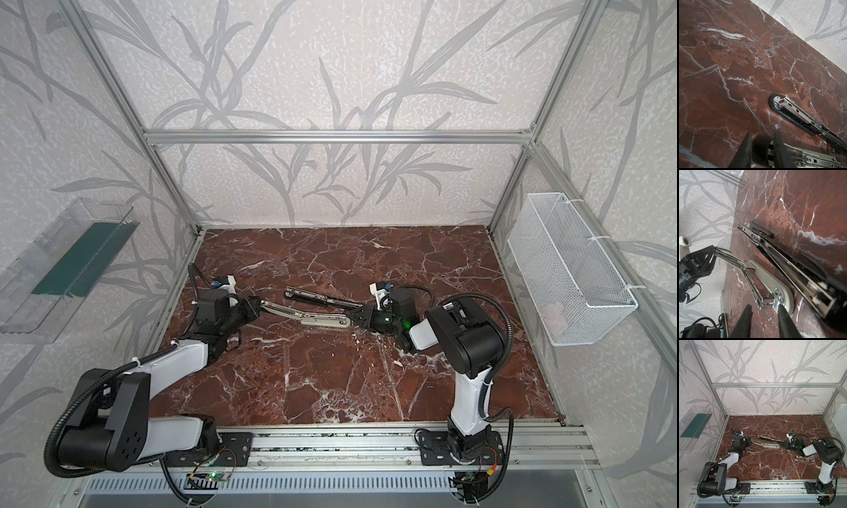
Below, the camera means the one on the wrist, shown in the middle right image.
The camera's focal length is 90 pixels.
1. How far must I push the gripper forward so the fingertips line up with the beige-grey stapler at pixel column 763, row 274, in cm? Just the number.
7.4
